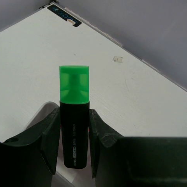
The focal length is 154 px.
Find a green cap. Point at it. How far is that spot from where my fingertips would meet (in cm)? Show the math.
Where the fingertips would meet: pixel (74, 112), depth ≈ 14.9 cm
Green cap: pixel (74, 85), depth ≈ 12.3 cm
Ahead = object depth − fingertip depth = 12.3 − 14.9 = -2.6 cm
Right of the fingertips ≈ 0.1 cm
Down from the fingertips ≈ -2.5 cm
Distance = √(ahead² + right² + down²) = √((-2.6)² + 0.1² + (-2.5)²) = 3.6 cm
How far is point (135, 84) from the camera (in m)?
0.395
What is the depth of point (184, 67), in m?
0.427
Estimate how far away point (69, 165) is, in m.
0.140
